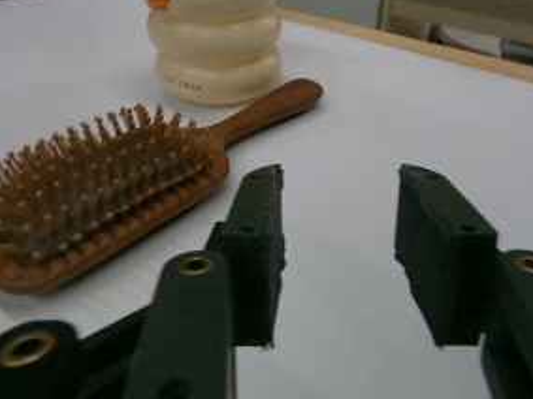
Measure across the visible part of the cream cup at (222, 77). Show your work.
True size ≈ 9.2 cm
Opposite edges: (161, 82), (278, 74)
Size in the image = √((278 − 161)² + (82 − 74)²) = 117 px
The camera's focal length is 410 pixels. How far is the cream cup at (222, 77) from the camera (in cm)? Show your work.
Distance = focal length × true size / size in the image = 410 × 9.2 / 117 = 32.2 cm
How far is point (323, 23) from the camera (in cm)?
53.4
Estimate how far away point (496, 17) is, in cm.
129.5
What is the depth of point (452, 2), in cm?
134.3
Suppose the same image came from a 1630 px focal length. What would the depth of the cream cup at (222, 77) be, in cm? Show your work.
Distance = focal length × true size / size in the image = 1630 × 9.2 / 117 = 128.2 cm
